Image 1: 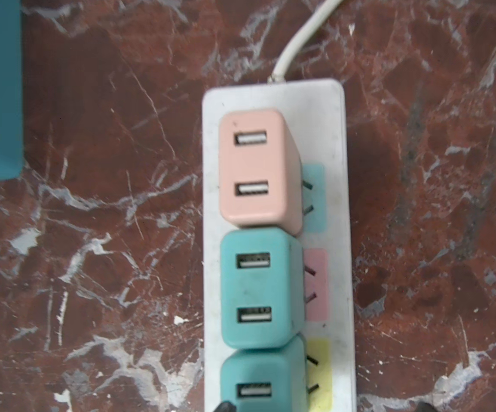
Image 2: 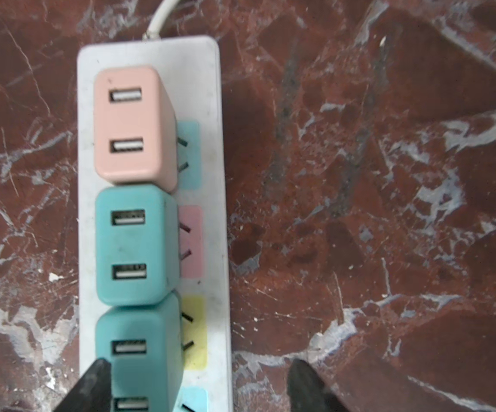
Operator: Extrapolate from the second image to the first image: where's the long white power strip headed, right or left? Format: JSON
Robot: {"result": "right"}
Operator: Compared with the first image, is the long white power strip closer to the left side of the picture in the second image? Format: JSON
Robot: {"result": "yes"}
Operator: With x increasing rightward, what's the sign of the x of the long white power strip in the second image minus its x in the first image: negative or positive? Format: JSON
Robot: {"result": "negative"}
